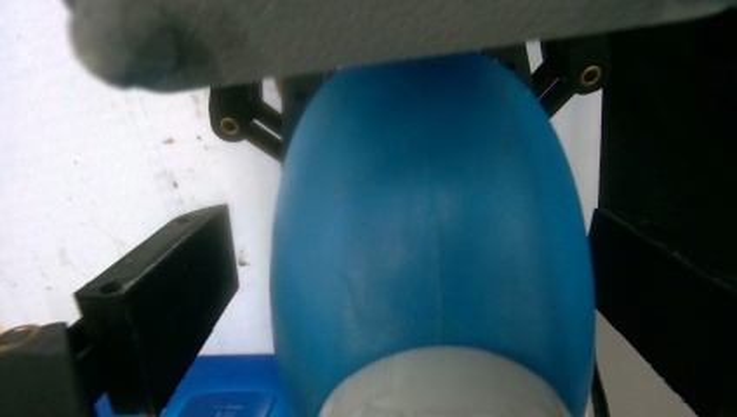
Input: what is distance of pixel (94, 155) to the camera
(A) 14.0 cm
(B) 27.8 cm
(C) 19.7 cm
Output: (B) 27.8 cm
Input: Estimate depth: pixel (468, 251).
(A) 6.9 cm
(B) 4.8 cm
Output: (B) 4.8 cm
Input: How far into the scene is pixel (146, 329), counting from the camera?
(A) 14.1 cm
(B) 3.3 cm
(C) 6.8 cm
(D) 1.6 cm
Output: (C) 6.8 cm
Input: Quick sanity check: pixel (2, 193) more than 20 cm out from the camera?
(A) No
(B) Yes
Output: (B) Yes
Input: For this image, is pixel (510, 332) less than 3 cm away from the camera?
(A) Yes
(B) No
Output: (B) No
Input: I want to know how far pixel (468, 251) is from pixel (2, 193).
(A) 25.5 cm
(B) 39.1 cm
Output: (B) 39.1 cm
